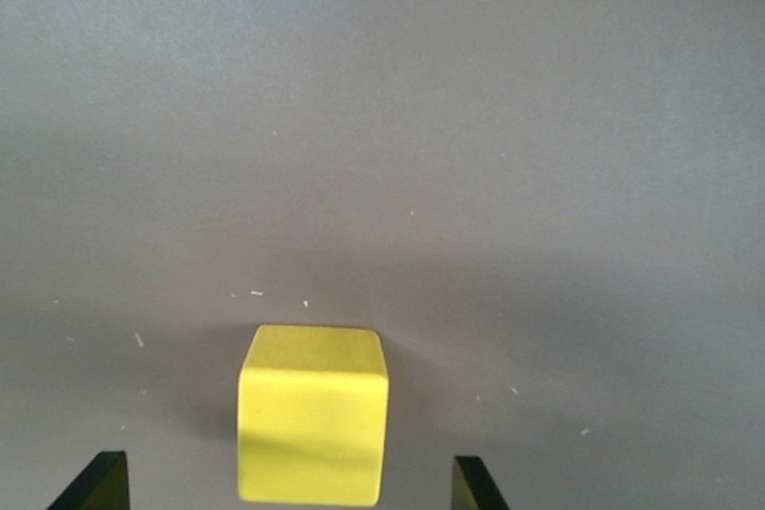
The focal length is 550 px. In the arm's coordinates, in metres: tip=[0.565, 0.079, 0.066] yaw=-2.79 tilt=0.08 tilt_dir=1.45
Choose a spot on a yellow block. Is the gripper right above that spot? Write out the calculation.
Yellow block: at (310, 413)
Spot straight below the gripper: (301, 432)
Gap right in the image ≈ 0.003 m
Gap up in the image ≈ 0.008 m
Image right, in the arm's axes = (cos(yaw), sin(yaw)) = (cos(-2.79), sin(-2.79)) = (-0.939, -0.344)
Image up, in the arm's axes = (-sin(yaw), cos(yaw)) = (0.344, -0.939)
Move = gap right · image right + gap up · image up = 0.003 · (-0.939, -0.344) + 0.008 · (0.344, -0.939) = (0.000, -0.009) m
Goal = tip + move = (0.565, 0.079) + (0.000, -0.009) = (0.565, 0.070) m
Length of the move = √(0.000² + (-0.009)²) = 0.009 m
Lined up (within 0.02 m)? 0.009 < 0.02, so yes
